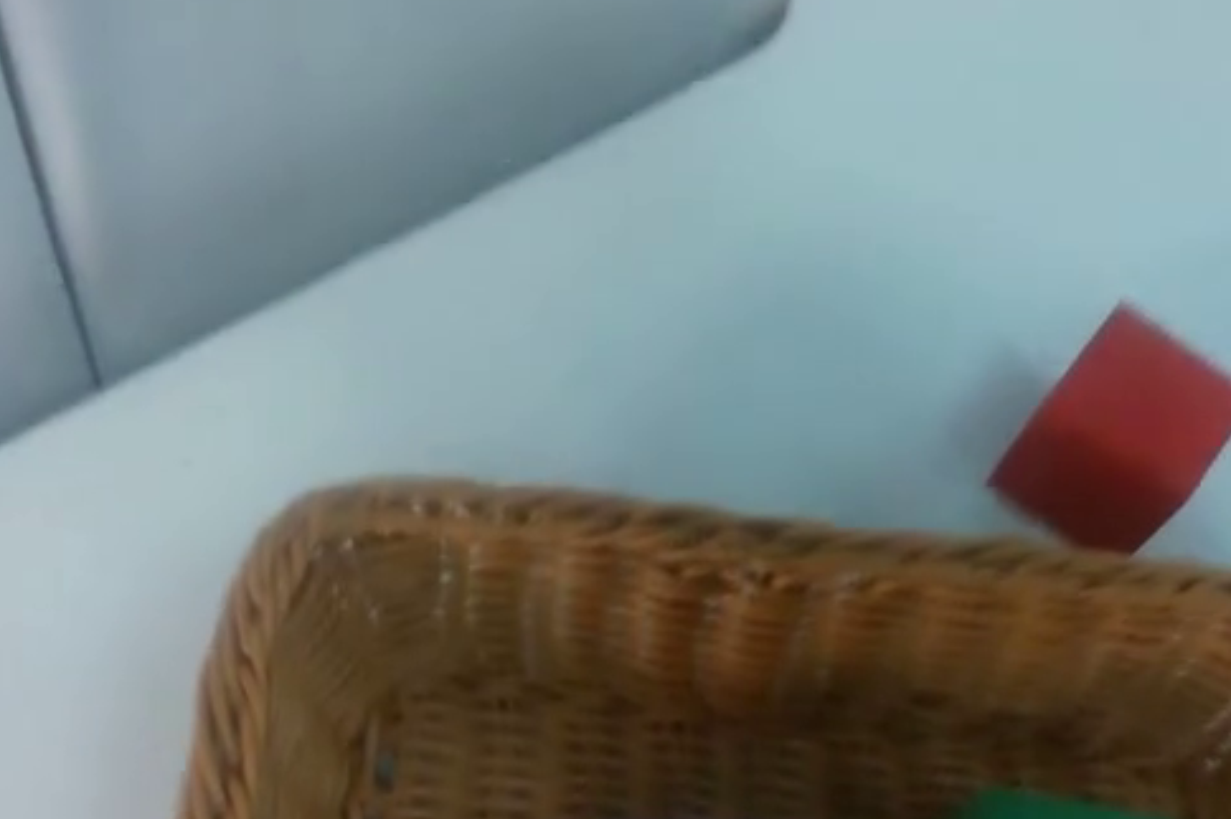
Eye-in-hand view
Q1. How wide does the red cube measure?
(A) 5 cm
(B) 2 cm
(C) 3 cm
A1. (A) 5 cm

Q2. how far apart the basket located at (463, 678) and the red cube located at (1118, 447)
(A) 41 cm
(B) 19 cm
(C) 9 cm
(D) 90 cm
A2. (B) 19 cm

